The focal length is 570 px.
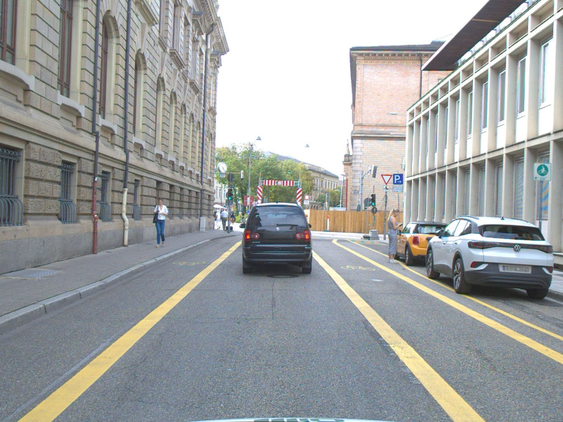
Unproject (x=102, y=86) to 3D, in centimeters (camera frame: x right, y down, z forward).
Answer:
(-614, -408, 1935)

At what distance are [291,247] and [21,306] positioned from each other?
659 cm

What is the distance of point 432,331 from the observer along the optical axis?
7.82 m

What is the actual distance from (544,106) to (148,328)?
17249mm

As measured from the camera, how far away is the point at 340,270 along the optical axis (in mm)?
15515

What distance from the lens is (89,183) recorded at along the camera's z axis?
1680 centimetres

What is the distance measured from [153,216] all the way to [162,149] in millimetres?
3911

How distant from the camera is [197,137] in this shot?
41285mm

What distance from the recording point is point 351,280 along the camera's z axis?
13455 mm

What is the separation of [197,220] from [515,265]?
3018 centimetres

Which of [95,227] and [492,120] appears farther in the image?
[492,120]

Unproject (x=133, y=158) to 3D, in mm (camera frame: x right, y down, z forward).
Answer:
(-5721, -1928, 21836)

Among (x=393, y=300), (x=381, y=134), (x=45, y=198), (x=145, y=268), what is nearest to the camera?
(x=393, y=300)

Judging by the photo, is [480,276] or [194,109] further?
[194,109]

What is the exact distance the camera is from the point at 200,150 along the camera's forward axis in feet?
136

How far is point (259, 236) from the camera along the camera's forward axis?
13.5 meters

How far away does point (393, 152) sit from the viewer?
59.4m

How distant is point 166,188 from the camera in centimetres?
2862

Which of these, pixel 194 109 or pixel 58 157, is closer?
pixel 58 157

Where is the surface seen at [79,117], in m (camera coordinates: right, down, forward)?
(-5.78, -2.55, 16.10)

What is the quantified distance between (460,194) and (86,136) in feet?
61.2

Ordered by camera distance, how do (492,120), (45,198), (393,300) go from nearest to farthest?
(393,300) → (45,198) → (492,120)

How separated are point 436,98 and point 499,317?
86.7 ft
